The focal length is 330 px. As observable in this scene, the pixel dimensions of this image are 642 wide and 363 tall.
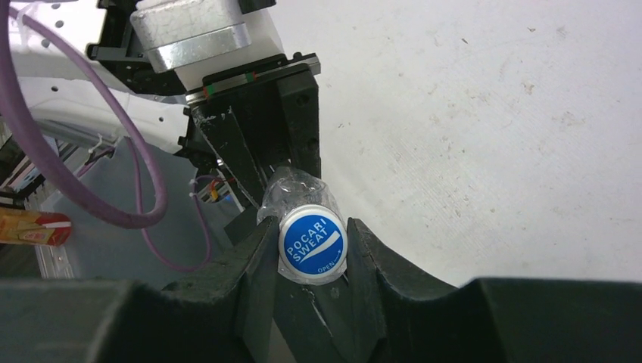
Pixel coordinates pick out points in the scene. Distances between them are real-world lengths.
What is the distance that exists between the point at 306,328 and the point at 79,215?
605 millimetres

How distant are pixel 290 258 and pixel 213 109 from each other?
0.09 meters

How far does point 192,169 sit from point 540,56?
0.63m

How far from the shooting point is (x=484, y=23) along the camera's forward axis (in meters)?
0.52

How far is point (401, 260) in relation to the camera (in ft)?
0.30

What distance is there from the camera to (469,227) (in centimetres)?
45.6

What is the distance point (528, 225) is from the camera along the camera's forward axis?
0.43 m

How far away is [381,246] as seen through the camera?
0.10 meters

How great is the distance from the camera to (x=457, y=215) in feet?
1.52

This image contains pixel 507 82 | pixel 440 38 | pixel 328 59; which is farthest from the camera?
pixel 328 59

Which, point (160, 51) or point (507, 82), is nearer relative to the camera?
point (160, 51)

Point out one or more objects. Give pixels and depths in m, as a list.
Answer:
- blue-and-white cap (312, 246): 0.132 m

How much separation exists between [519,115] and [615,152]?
0.394 feet

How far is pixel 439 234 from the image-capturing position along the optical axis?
1.536 ft

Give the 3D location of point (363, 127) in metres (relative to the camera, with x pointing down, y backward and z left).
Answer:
(-0.090, -0.550, -0.074)

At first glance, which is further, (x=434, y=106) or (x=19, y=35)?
(x=434, y=106)

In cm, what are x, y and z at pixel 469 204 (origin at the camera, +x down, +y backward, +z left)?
(3.3, -46.3, -21.3)

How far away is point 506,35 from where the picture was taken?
1.637ft
